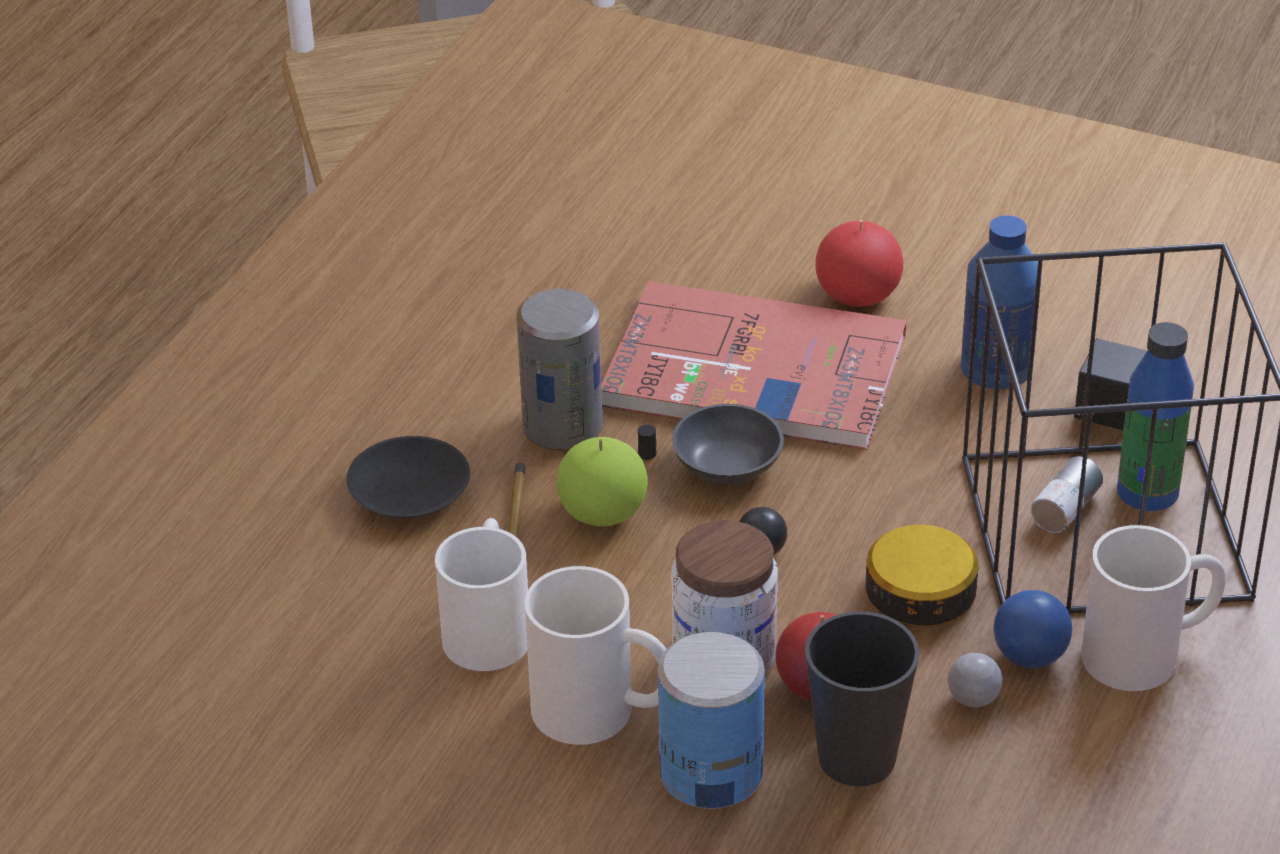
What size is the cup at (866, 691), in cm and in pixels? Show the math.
True size ≈ 12.4 cm
Opposite edges: (857, 612), (878, 782)
Size in pixels = sqrt((878 - 857)^2 + (782 - 612)^2) = 171 px
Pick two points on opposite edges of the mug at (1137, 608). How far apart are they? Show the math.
True size ≈ 12.0 cm
Opposite edges: (1099, 681), (1175, 538)
Size in pixels = sqrt((1175 - 1099)^2 + (681 - 538)^2) = 162 px
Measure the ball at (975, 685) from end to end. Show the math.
True size ≈ 3.8 cm
Opposite edges: (975, 653), (975, 706)
Size in pixels = 706 - 653 = 53 px
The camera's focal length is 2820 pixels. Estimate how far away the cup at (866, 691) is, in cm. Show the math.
Distance from the camera = focal length * true size / size in pixels = 2820 * 12.4 / 171 = 204.5 cm
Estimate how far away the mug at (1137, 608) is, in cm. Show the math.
Distance from the camera = focal length * true size / size in pixels = 2820 * 12.0 / 162 = 208.9 cm
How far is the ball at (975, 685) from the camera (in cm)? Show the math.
Distance from the camera = focal length * true size / size in pixels = 2820 * 3.8 / 53 = 202.2 cm
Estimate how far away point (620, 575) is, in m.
2.19
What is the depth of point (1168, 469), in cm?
221.3
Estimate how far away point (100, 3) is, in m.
4.43
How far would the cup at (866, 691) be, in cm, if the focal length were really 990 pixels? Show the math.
Distance from the camera = focal length * true size / size in pixels = 990 * 12.4 / 171 = 71.8 cm
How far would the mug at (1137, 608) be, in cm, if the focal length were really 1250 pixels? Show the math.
Distance from the camera = focal length * true size / size in pixels = 1250 * 12.0 / 162 = 92.6 cm
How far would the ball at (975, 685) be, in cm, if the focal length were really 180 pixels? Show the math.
Distance from the camera = focal length * true size / size in pixels = 180 * 3.8 / 53 = 12.9 cm
